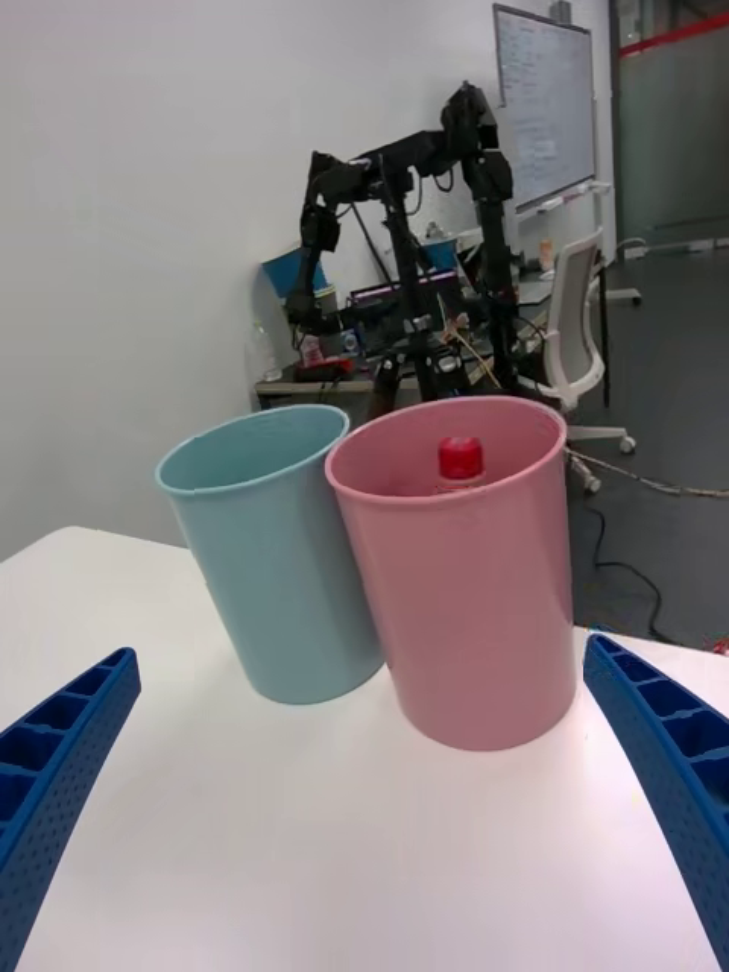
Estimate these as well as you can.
Prompt: camera to the pink bin near [474, 618] distance pls
Response: About 0.382m

Prompt: I'm curious how long the pink bin near [474, 618] is.
Response: About 0.266m

Prompt: Check whether the width of the pink bin near [474, 618] is under 0.3m. (Y/N)
Response: Y

